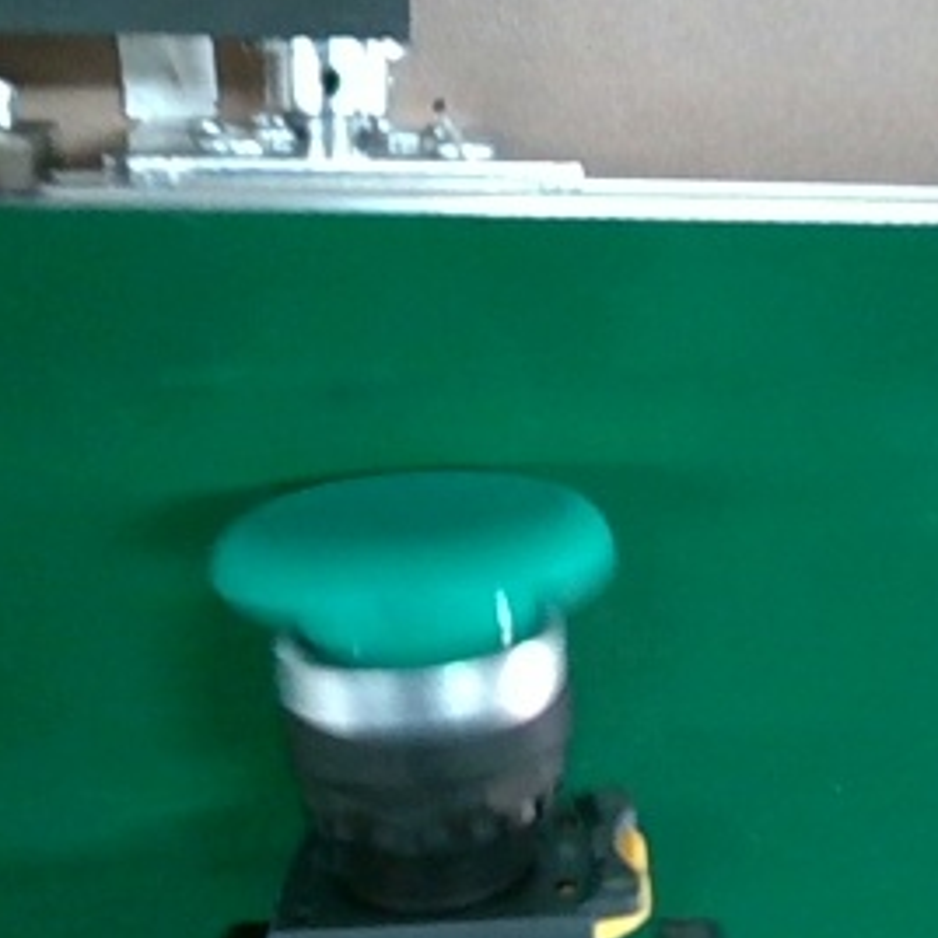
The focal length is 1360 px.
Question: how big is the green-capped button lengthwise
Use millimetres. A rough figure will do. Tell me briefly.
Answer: The estimated length of the green-capped button is 41 mm.

